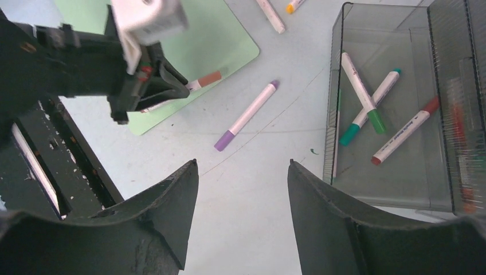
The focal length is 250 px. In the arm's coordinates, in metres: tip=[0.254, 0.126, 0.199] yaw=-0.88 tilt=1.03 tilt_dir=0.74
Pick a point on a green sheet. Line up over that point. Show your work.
Green sheet: at (215, 47)
Going straight down, the gripper lands at: (254, 169)
Gap right in the picture ≈ -0.055 m
Gap up in the picture ≈ 0.177 m
Picture right, in the arm's axes = (cos(yaw), sin(yaw)) = (cos(-0.88), sin(-0.88)) = (0.637, -0.771)
Picture up, in the arm's axes = (-sin(yaw), cos(yaw)) = (0.771, 0.637)
Move = gap right · picture right + gap up · picture up = -0.055 · (0.637, -0.771) + 0.177 · (0.771, 0.637) = (0.101, 0.155) m
Goal = tip + move = (0.254, 0.126) + (0.101, 0.155) = (0.355, 0.281) m
Length of the move = √(0.101² + 0.155²) = 0.185 m
Lined up already (within 0.02 m)? 0.185 ≥ 0.02, so no
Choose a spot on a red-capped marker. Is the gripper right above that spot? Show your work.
Red-capped marker: at (412, 125)
Going straight down, the gripper lands at: (254, 169)
Gap right in the picture ≈ 0.200 m
Gap up in the picture ≈ 0.054 m
Picture right, in the arm's axes = (cos(yaw), sin(yaw)) = (cos(-0.88), sin(-0.88)) = (0.637, -0.771)
Picture up, in the arm's axes = (-sin(yaw), cos(yaw)) = (0.771, 0.637)
Move = gap right · picture right + gap up · picture up = 0.200 · (0.637, -0.771) + 0.054 · (0.771, 0.637) = (0.169, -0.120) m
Goal = tip + move = (0.254, 0.126) + (0.169, -0.120) = (0.423, 0.006) m
Length of the move = √(0.169² + (-0.120)²) = 0.207 m
Lined up (within 0.02 m)? 0.207 ≥ 0.02, so no
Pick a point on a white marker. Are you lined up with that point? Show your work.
White marker: at (270, 88)
Going straight down, the gripper lands at: (254, 169)
Gap right in the picture ≈ 0.024 m
Gap up in the picture ≈ 0.110 m
Picture right, in the arm's axes = (cos(yaw), sin(yaw)) = (cos(-0.88), sin(-0.88)) = (0.637, -0.771)
Picture up, in the arm's axes = (-sin(yaw), cos(yaw)) = (0.771, 0.637)
Move = gap right · picture right + gap up · picture up = 0.024 · (0.637, -0.771) + 0.110 · (0.771, 0.637) = (0.100, 0.052) m
Goal = tip + move = (0.254, 0.126) + (0.100, 0.052) = (0.354, 0.178) m
Length of the move = √(0.100² + 0.052²) = 0.113 m
Lined up (within 0.02 m)? 0.113 ≥ 0.02, so no
